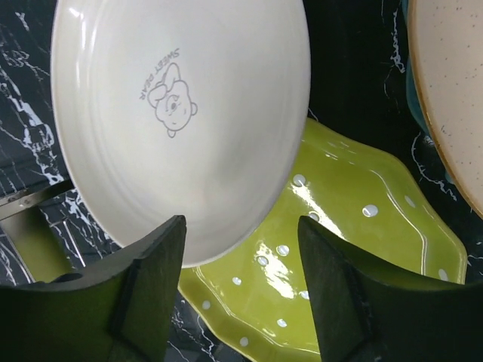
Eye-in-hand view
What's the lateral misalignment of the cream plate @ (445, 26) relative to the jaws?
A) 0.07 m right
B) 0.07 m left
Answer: A) 0.07 m right
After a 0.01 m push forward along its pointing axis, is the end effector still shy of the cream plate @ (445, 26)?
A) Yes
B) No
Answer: A) Yes
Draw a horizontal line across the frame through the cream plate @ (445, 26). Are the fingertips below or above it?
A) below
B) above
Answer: A) below
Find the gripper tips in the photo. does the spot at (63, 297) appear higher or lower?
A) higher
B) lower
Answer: B) lower
